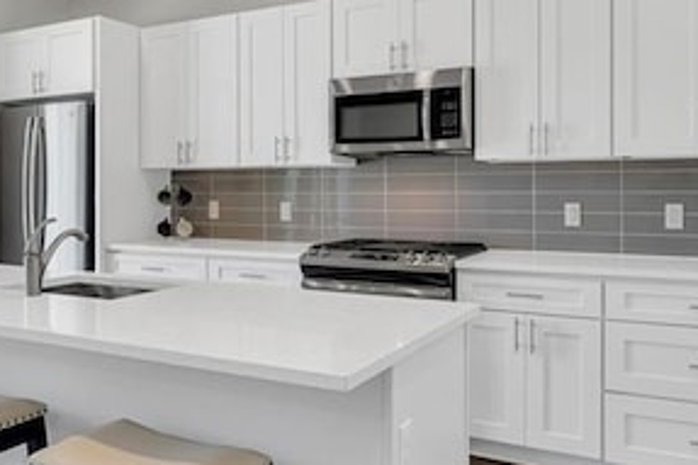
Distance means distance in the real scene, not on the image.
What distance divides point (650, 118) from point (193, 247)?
2.38 m

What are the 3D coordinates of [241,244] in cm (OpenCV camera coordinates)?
(-64, 7, 449)

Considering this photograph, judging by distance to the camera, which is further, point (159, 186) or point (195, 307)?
point (159, 186)

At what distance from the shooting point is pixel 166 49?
4.56 meters

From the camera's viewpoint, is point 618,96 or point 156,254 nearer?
point 618,96

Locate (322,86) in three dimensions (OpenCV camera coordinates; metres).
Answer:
(-0.16, -0.78, 4.11)

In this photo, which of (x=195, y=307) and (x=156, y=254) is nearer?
(x=195, y=307)

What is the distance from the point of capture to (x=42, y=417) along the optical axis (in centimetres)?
198

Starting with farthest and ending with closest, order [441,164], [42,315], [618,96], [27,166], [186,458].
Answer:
1. [441,164]
2. [618,96]
3. [27,166]
4. [42,315]
5. [186,458]

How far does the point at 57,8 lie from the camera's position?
5276mm

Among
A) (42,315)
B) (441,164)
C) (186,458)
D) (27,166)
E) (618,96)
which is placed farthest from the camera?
(441,164)

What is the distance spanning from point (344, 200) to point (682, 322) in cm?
192

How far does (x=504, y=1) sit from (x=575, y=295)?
4.58 ft

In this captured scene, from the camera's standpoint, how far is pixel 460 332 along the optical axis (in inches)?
83.3

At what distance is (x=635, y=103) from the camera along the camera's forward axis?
3.45m

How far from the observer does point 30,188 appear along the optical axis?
7.22ft

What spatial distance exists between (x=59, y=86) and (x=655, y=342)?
348 cm

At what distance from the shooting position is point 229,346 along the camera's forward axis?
1.61 metres

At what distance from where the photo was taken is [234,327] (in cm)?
184

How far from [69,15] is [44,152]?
1435mm

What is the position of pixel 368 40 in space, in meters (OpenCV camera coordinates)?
(0.08, -0.98, 3.97)

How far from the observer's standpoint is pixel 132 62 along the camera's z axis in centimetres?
456

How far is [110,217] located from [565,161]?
8.26ft
